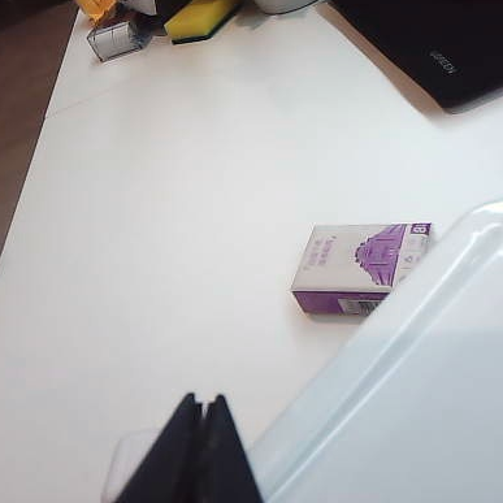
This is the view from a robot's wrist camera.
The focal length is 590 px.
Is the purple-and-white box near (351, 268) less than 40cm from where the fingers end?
yes

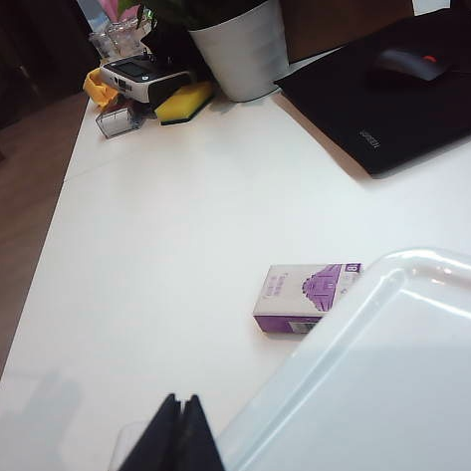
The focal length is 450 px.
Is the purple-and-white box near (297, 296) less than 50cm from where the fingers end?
yes

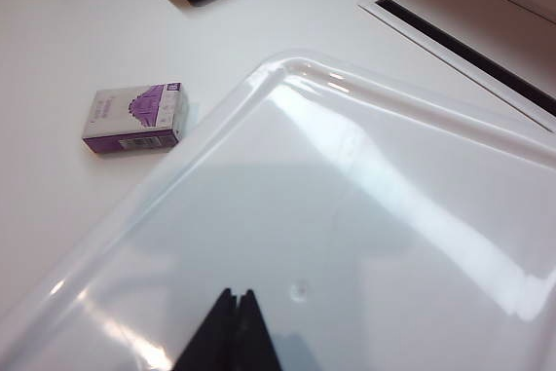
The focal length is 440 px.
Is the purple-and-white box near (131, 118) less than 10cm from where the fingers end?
no

